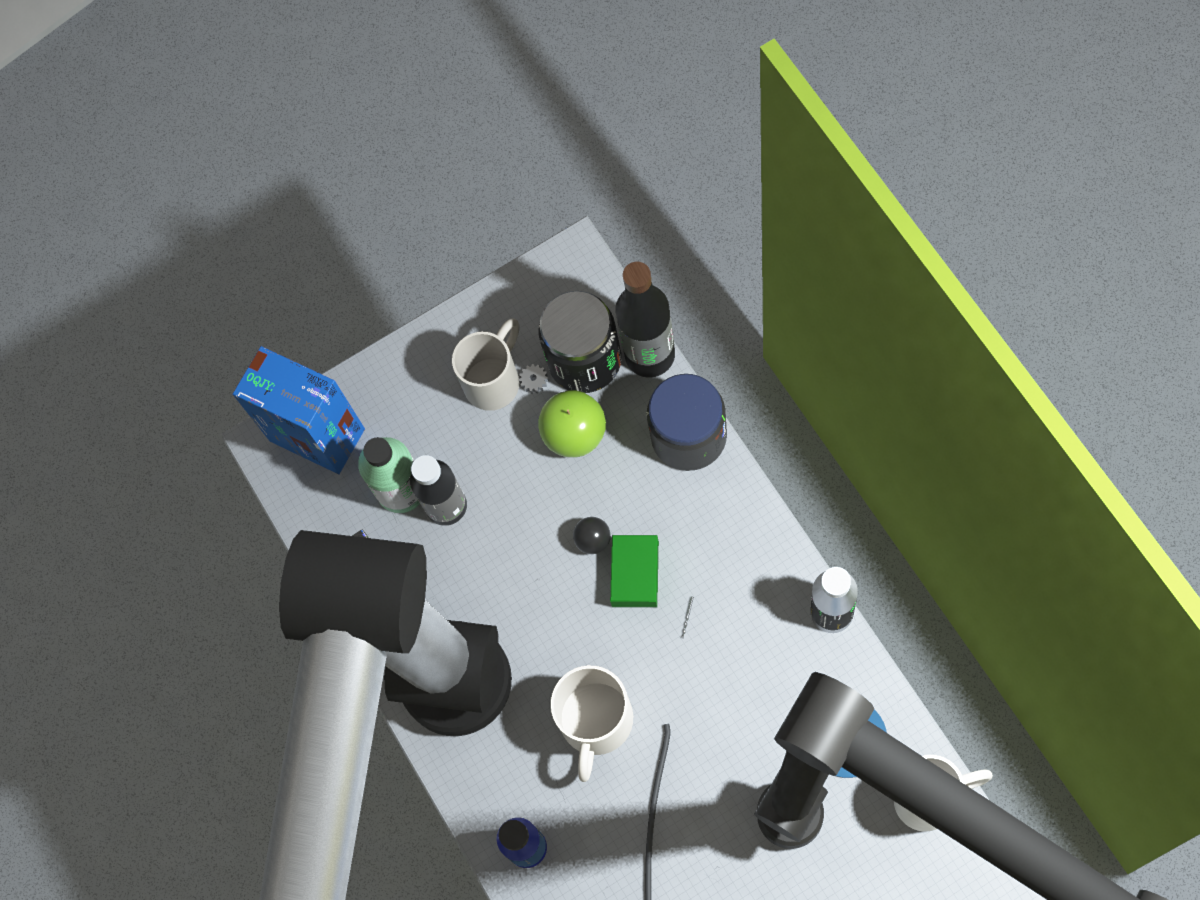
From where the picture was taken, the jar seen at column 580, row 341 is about 7 ft away.
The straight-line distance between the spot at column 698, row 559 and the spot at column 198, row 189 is 5 ft.
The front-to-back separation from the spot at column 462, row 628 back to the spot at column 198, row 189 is 4 ft.
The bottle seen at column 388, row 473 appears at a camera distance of 7 ft.
